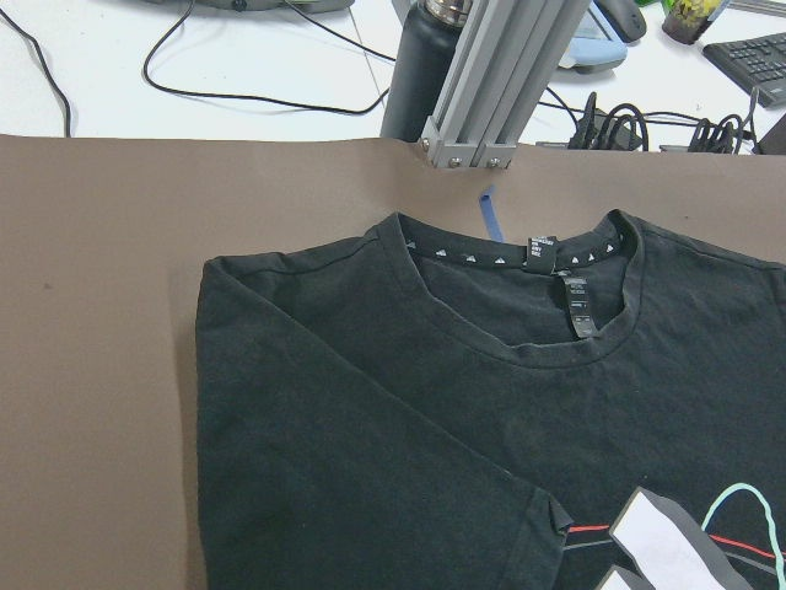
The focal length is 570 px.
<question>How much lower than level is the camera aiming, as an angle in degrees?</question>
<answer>~52°</answer>
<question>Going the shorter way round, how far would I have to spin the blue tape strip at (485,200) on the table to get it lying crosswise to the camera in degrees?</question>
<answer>~85°</answer>
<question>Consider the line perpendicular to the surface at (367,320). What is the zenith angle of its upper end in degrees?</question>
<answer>~5°</answer>
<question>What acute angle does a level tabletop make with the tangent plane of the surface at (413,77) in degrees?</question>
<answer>~87°</answer>
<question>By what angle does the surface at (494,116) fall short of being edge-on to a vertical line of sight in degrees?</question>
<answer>~0°</answer>
